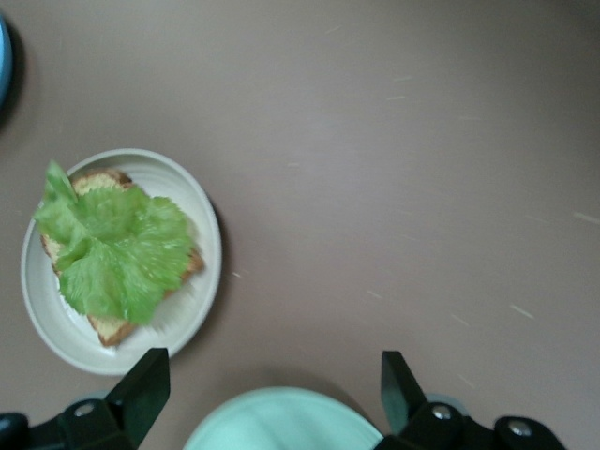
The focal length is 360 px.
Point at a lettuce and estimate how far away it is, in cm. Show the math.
Position in the image: (126, 241)
Edges: (88, 314), (125, 190)
Size in the image = sqrt((125 - 88)^2 + (314 - 190)^2) = 129 px
Physical size ≈ 11.3 cm
Distance = focal length * physical size / size in the image = 360 * 11.3 / 129 = 31.5 cm
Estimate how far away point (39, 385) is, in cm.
35.4
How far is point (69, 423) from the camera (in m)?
0.099
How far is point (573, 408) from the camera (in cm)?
26.5
